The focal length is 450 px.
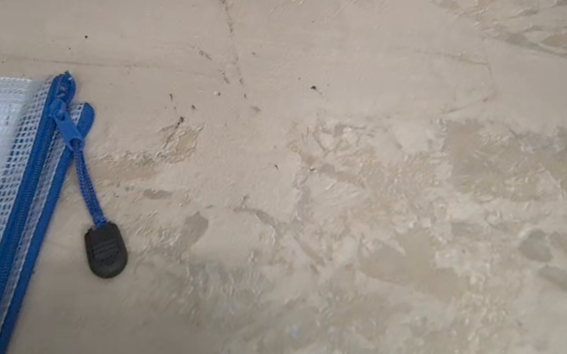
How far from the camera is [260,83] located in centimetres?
22.3

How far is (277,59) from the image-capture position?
0.233 meters

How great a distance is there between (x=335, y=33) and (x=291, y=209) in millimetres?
107

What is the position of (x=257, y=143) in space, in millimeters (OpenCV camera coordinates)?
(-13, -15, 205)

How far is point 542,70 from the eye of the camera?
0.838ft

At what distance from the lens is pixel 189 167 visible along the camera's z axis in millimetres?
192

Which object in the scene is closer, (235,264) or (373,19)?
(235,264)

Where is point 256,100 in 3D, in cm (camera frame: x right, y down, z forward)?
(-1.5, -3.5, 21.7)

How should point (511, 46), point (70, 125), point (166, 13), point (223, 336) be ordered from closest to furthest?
point (223, 336), point (70, 125), point (166, 13), point (511, 46)

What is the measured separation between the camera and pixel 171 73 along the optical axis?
21.9 cm

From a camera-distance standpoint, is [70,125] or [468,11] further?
[468,11]

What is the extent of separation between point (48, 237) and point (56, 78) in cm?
7.8

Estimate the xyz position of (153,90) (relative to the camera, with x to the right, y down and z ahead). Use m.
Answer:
(-0.065, -0.040, 0.211)

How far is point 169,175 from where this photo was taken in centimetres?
18.9

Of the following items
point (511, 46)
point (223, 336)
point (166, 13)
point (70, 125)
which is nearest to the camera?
point (223, 336)

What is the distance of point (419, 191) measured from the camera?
0.671 feet

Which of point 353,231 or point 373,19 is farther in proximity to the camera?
point 373,19

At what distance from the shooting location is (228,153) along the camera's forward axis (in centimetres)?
19.9

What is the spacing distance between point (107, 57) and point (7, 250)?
0.349 ft

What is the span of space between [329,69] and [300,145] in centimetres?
4.9

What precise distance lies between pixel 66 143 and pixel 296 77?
11.5 centimetres

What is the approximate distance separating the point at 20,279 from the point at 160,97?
0.324 ft

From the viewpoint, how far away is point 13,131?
0.179 metres
